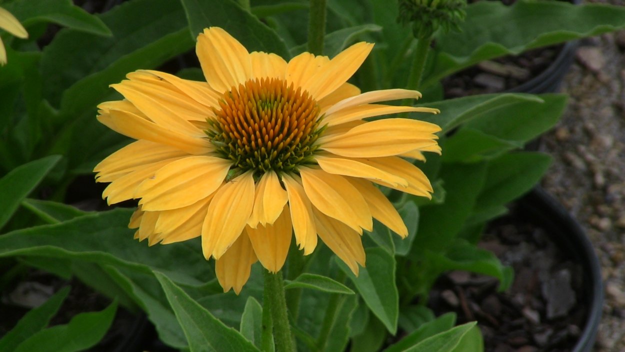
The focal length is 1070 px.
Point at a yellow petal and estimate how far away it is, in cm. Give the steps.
Location: (382, 138)
Opposite edges: (320, 145), (439, 129)
Apparent size = √((439 - 320)² + (145 - 129)²) = 120 px
True size ≈ 3.3 cm
Distance from the camera = focal length × true size / apparent size = 1070 × 3.3 / 120 = 29.4 cm
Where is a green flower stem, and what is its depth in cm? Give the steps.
Location: (329, 316)
Opposite edges: (319, 350), (342, 272)
Apparent size = √((342 - 319)² + (350 - 272)²) = 81 px
True size ≈ 2.9 cm
Distance from the camera = focal length × true size / apparent size = 1070 × 2.9 / 81 = 38.3 cm
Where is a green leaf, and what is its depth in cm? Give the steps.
Location: (473, 108)
Opposite edges: (418, 118), (538, 97)
Apparent size = √((538 - 418)² + (118 - 97)²) = 122 px
True size ≈ 4.1 cm
Distance from the camera = focal length × true size / apparent size = 1070 × 4.1 / 122 = 36.0 cm
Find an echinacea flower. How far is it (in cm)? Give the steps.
Location: (262, 155)
Opposite edges: (107, 157), (439, 150)
Apparent size = √((439 - 107)² + (157 - 150)²) = 332 px
True size ≈ 9.3 cm
Distance from the camera = focal length × true size / apparent size = 1070 × 9.3 / 332 = 30.0 cm
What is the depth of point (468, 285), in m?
0.536
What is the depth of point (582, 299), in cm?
51.5
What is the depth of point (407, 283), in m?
0.484
